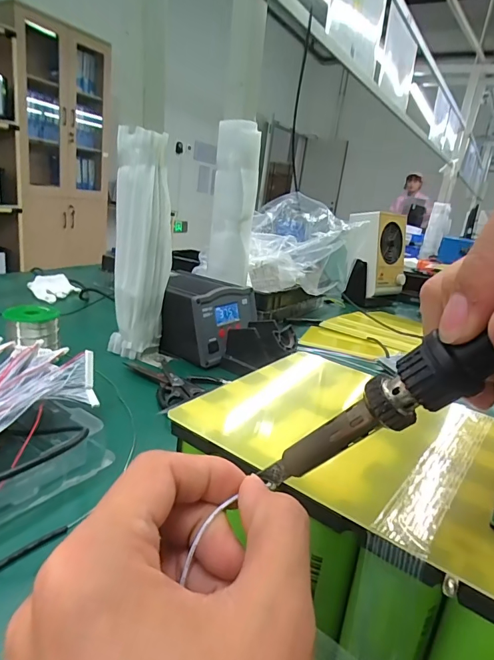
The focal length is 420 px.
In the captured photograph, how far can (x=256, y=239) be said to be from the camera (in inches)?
34.32

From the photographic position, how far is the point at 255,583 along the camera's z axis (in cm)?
11.0

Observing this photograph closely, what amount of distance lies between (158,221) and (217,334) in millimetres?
180

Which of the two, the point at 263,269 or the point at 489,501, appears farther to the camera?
the point at 263,269

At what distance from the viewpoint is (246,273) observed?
78.7cm

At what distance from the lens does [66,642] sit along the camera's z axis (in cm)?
9.3

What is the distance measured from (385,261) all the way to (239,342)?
0.680 meters

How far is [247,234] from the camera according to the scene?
2.495ft

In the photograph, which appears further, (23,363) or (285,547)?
(23,363)

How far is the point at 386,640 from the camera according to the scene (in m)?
0.164

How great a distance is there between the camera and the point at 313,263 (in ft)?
2.555

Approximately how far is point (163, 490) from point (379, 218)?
1.050 meters

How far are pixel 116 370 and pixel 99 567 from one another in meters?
0.498

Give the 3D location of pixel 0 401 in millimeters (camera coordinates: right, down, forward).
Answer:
(-230, 66, 390)

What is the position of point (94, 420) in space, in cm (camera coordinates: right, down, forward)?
(-14.4, 8.5, 39.5)

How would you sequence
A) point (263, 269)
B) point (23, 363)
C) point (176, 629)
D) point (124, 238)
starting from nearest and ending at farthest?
point (176, 629)
point (23, 363)
point (124, 238)
point (263, 269)

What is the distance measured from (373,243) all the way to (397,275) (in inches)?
5.57

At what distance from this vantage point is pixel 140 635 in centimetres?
9.3

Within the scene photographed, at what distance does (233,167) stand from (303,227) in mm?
235

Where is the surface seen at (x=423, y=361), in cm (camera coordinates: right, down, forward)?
(5.4, 1.0, 12.8)

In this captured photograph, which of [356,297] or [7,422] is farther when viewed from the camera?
[356,297]

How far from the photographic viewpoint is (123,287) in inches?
22.89

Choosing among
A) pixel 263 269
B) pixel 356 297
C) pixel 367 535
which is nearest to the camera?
pixel 367 535
